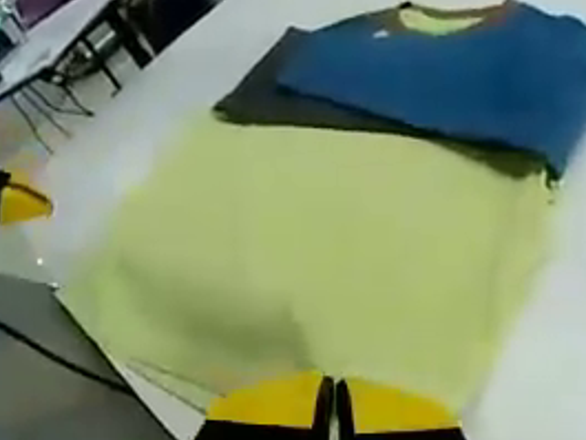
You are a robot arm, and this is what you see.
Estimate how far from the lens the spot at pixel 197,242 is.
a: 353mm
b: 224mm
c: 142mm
a: 353mm
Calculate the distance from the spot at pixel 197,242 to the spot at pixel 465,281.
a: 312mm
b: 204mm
b: 204mm
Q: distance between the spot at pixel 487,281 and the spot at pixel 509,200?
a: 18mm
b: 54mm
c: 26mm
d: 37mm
b: 54mm
